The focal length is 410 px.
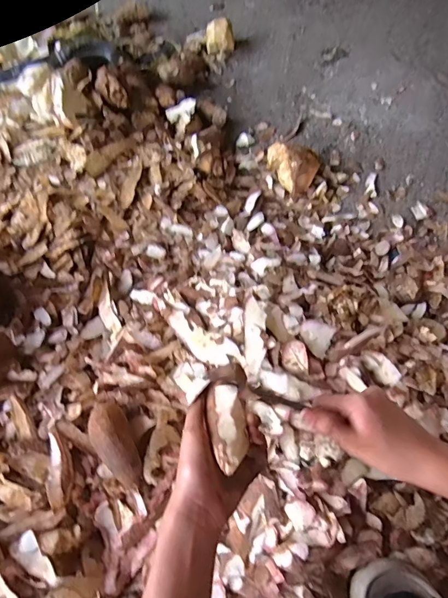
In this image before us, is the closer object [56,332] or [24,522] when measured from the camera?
[24,522]

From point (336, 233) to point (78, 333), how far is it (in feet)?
1.514

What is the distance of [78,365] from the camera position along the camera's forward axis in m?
0.548

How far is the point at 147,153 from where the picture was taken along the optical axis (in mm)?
764

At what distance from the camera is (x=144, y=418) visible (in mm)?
535

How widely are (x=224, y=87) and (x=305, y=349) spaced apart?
2.106 ft

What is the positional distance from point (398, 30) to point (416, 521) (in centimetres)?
100.9

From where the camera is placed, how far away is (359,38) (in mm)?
943

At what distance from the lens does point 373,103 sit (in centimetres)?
85.6

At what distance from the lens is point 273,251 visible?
2.334 ft

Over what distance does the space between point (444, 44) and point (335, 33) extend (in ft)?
0.793

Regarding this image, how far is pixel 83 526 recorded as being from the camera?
19.24 inches

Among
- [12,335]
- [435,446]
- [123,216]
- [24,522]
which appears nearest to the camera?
[435,446]

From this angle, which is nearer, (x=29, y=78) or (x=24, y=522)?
(x=24, y=522)

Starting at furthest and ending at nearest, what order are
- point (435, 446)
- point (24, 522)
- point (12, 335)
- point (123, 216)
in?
point (123, 216) > point (12, 335) > point (24, 522) > point (435, 446)

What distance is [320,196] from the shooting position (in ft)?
2.472

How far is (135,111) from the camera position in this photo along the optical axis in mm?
785

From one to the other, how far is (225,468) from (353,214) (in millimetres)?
558

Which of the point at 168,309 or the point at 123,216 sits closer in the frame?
the point at 168,309

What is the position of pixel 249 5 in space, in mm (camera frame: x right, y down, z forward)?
(65, -731, 1027)

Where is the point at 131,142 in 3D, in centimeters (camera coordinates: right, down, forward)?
(-17.3, -29.3, 77.1)

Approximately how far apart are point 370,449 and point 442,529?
28.0 cm

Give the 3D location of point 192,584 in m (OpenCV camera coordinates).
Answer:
(-0.023, 0.207, 0.299)
